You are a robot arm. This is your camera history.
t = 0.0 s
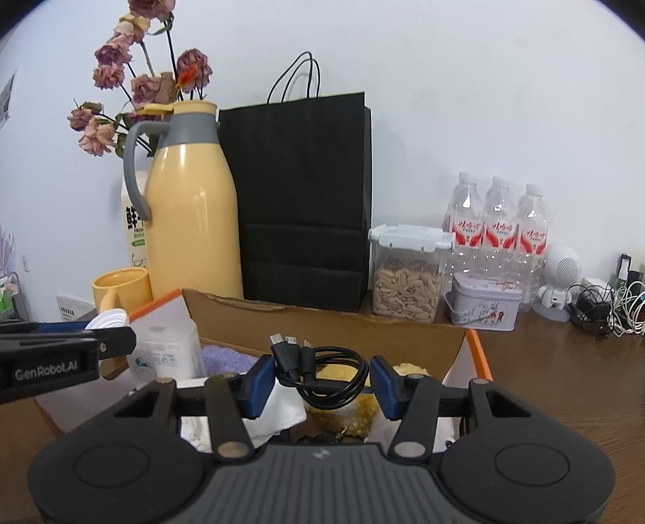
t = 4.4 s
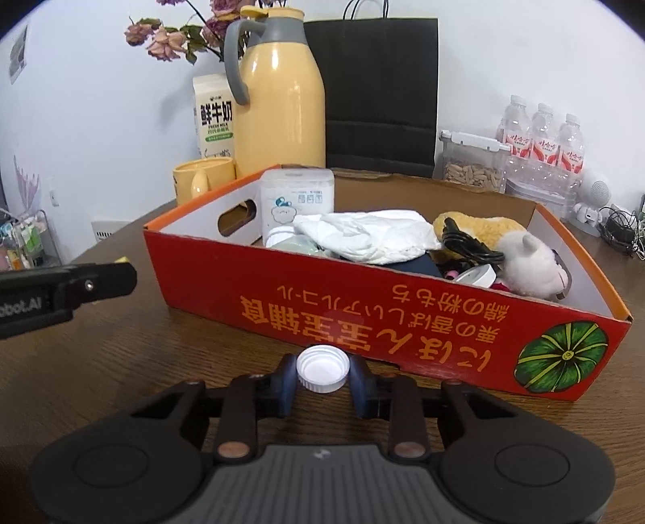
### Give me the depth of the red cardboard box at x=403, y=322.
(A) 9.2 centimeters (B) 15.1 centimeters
B

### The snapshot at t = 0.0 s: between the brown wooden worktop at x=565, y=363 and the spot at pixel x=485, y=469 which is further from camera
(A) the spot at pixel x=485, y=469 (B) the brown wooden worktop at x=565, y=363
B

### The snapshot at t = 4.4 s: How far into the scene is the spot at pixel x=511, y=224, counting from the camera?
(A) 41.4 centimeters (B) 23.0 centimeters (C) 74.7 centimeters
B

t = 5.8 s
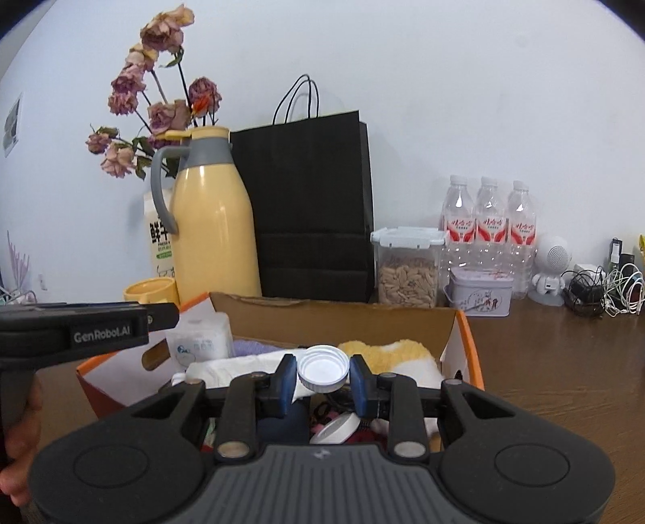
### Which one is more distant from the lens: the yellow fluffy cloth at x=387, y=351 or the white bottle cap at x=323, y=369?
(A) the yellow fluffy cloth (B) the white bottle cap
A

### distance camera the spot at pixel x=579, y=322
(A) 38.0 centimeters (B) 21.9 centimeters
A

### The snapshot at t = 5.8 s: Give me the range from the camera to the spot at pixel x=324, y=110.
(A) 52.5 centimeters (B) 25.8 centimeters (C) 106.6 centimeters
A

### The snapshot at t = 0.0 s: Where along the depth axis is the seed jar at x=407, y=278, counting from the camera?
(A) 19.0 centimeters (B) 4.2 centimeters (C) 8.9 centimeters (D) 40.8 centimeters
D

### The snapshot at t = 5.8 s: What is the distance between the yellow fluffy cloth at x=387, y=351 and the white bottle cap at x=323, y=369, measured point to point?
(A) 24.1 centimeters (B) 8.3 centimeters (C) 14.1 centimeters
C

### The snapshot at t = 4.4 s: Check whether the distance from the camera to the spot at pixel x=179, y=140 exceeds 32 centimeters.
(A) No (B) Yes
B

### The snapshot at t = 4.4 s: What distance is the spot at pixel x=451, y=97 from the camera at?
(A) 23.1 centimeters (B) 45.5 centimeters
B

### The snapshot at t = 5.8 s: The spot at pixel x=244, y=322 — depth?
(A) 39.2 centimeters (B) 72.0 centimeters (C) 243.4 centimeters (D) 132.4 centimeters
A

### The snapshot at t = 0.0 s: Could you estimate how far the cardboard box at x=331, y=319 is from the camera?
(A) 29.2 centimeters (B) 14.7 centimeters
A

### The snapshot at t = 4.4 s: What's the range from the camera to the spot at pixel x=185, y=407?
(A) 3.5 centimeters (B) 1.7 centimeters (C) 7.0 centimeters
C

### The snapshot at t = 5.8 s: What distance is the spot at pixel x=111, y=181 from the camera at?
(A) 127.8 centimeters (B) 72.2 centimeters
B

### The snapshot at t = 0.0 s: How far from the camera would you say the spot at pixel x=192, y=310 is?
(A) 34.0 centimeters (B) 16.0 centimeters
A

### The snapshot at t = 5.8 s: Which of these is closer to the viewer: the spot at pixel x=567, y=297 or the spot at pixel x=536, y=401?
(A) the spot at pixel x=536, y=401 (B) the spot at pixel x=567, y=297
A

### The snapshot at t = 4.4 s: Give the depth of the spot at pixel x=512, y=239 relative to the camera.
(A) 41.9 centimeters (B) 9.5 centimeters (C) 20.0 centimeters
C

